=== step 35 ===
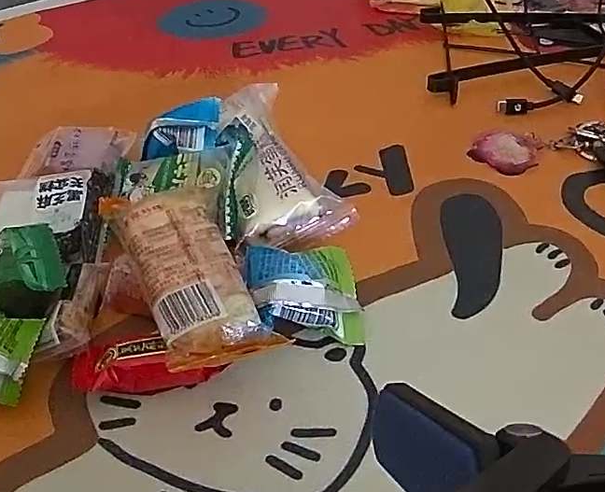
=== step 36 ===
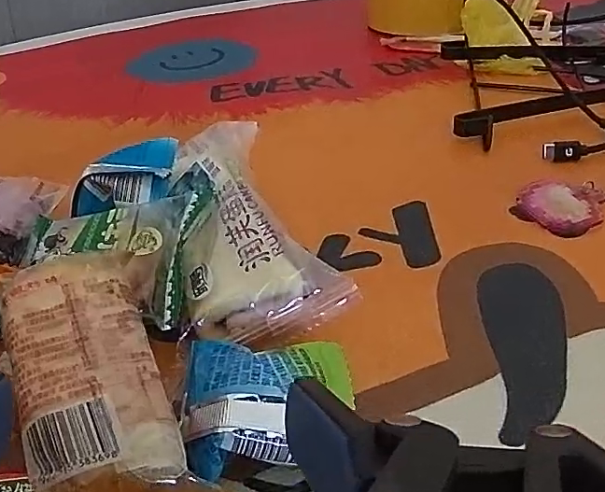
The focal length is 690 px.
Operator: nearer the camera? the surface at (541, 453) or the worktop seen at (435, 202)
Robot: surface at (541, 453)
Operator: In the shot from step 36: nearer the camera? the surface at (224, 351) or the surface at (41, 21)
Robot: surface at (224, 351)
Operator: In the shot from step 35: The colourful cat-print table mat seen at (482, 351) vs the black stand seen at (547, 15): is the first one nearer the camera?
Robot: Yes
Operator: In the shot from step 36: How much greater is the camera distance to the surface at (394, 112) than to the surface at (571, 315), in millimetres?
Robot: 147
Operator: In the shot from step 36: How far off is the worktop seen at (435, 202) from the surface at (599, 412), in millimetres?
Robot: 136
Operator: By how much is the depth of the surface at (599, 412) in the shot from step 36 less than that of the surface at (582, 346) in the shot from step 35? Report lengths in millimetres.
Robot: 96
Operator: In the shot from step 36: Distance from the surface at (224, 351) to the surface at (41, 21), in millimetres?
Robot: 1864
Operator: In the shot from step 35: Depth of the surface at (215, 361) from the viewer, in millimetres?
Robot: 264
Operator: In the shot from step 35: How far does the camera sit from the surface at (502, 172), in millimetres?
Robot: 410
